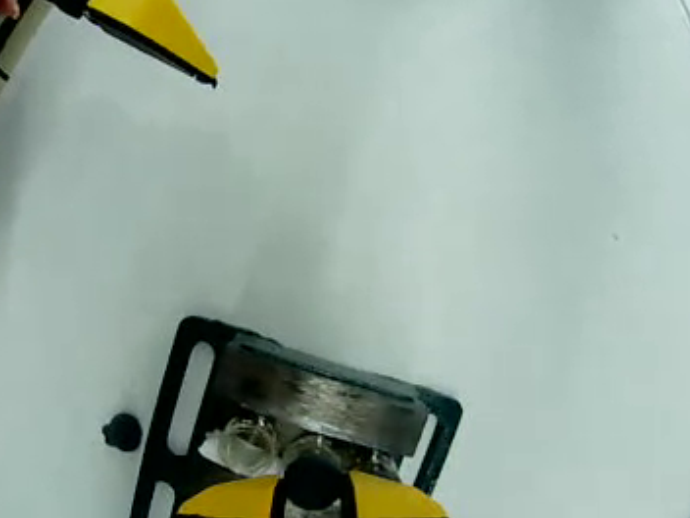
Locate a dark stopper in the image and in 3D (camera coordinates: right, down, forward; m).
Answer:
(316, 475), at (-0.007, 0.065, 0.112)

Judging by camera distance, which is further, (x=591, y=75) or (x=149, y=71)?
(x=591, y=75)

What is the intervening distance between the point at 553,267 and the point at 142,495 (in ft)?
0.788

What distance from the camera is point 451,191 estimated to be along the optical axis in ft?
0.657

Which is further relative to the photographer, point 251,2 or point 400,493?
point 251,2

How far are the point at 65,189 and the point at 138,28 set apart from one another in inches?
5.03

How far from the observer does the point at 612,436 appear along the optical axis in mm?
193

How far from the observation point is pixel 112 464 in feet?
0.547

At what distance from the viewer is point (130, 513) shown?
16.3cm

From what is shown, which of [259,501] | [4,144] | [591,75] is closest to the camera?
[259,501]

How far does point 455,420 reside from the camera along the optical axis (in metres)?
0.179

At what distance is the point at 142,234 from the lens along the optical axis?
184mm

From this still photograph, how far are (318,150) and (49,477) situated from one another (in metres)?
0.229

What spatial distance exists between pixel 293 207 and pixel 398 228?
0.166ft

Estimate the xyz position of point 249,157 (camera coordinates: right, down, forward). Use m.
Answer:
(-0.045, -0.049, 0.193)

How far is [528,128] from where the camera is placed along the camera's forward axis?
0.210 meters

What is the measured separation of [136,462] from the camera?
168 millimetres

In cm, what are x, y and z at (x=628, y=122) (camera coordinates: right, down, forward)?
(19.1, -9.2, 22.0)
